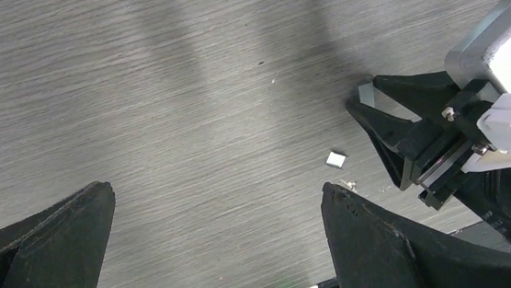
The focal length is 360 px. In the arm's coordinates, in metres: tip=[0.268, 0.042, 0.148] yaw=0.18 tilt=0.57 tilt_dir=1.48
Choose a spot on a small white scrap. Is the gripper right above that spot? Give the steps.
Small white scrap: at (336, 159)
Where the gripper would land: (187, 112)
Offset right in the image ≈ 0.129 m
Offset up in the image ≈ -0.048 m
Image right, in the arm's axes = (cos(yaw), sin(yaw)) = (cos(0.18), sin(0.18)) = (0.984, 0.179)
Image up, in the arm's axes = (-sin(yaw), cos(yaw)) = (-0.179, 0.984)
Move = offset right × image right + offset up × image up = 0.129 × (0.984, 0.179) + (-0.048) × (-0.179, 0.984) = (0.136, -0.024) m
New position = tip + move = (0.268, 0.042) + (0.136, -0.024) = (0.404, 0.018) m
Distance to move = √(0.136² + (-0.024)²) = 0.138 m
Lined up (within 0.02 m)? 0.138 ≥ 0.02, so no
